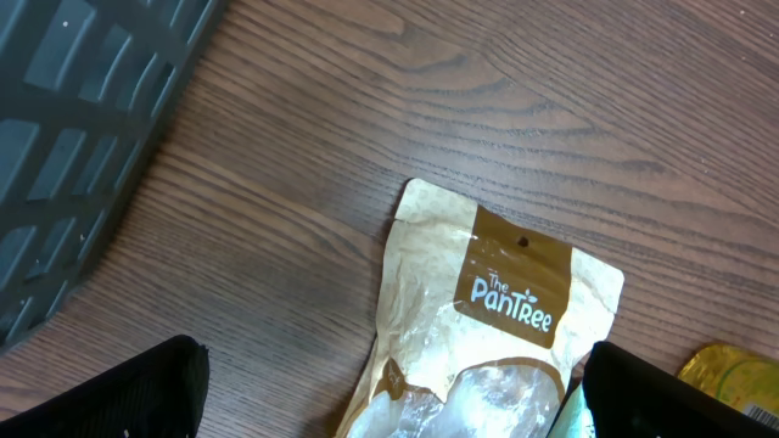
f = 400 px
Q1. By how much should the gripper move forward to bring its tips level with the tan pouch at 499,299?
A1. Approximately 104mm.

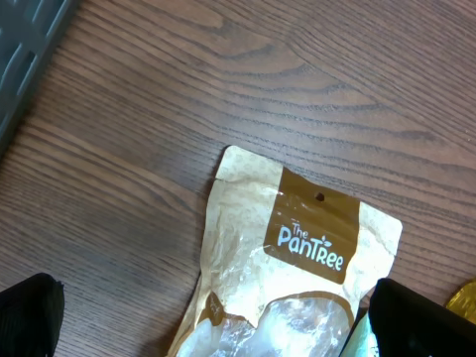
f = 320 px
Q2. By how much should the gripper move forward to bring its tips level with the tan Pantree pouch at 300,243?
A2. Approximately 103mm.

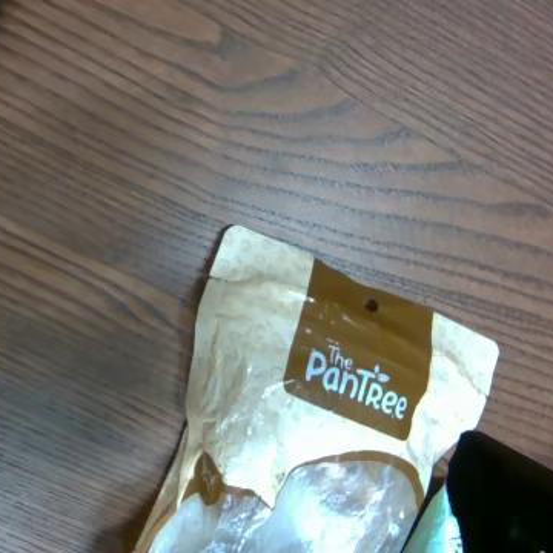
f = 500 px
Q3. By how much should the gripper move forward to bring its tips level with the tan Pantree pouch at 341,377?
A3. Approximately 103mm.

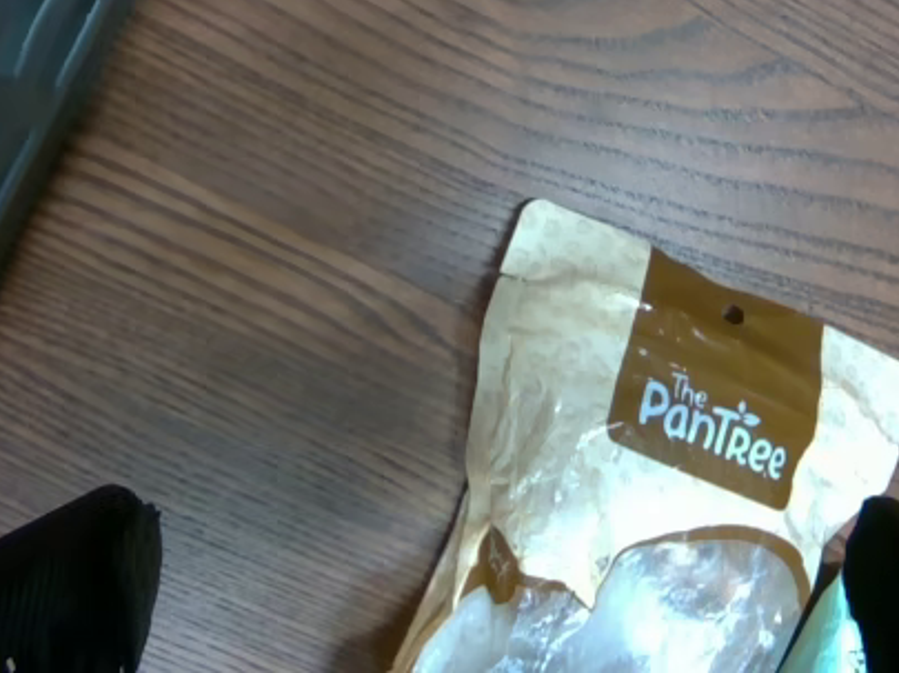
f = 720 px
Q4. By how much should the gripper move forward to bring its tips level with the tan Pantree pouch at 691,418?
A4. Approximately 103mm.

